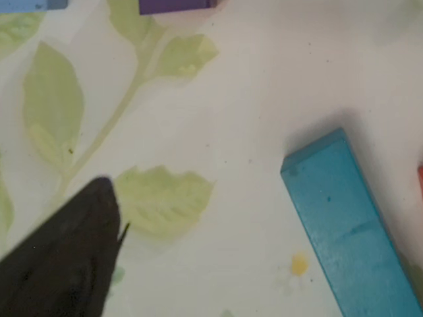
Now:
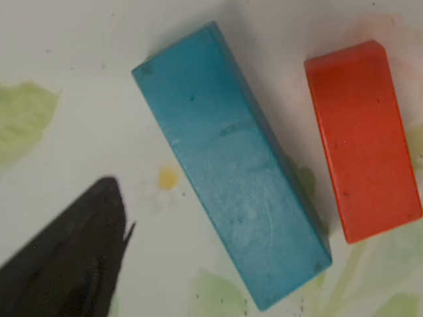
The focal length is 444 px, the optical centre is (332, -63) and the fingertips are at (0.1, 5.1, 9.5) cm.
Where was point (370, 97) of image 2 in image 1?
out of view
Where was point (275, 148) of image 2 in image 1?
[394, 247]
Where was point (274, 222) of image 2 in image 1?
[394, 315]
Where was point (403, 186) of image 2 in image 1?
out of view
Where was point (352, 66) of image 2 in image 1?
out of view
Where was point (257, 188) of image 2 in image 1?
[381, 283]
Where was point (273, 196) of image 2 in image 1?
[394, 292]
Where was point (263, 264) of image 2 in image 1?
out of view
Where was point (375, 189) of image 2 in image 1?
out of view
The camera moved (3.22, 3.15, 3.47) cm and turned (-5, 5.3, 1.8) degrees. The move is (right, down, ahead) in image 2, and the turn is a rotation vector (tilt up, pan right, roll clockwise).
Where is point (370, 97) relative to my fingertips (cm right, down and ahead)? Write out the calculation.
Same point in image 1: out of view, so can't triangulate
Estimated depth ~ 15.8 cm
Right of the camera ~ 1.3 cm
Down from the camera ~ 5.3 cm
Offset = (right, down, depth) - fingertips = (1.3, 5.3, 15.8) - (0.1, 5.1, 9.5) = (1.2, 0.2, 6.3) cm
Between the fingers? no
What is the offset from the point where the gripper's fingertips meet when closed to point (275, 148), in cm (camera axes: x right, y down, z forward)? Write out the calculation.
Same point in image 1: (394, 247)
Lens distortion: small
With the camera's turn undone = (394, 247) rotated by (5, -5.3, -1.8) degrees = (359, 189)
Shift in x = 359 - 275 = 84 px
Pixels from centre = 359 - 332 = 27 px
Depth = (focal length * move right - pixels from centre * move ahead) / shift = (444 * 3.22 - 27 * 3.47) / 84 = (1429.68 - 93.69) / 84 = 1335.99 / 84 = 15.9 cm
Right of the camera ~ -2.1 cm
Down from the camera ~ 7.1 cm
Offset = (right, down, depth) - fingertips = (-2.1, 7.1, 15.9) - (0.1, 5.1, 9.5) = (-2.2, 2.0, 6.4) cm
Between the fingers? no
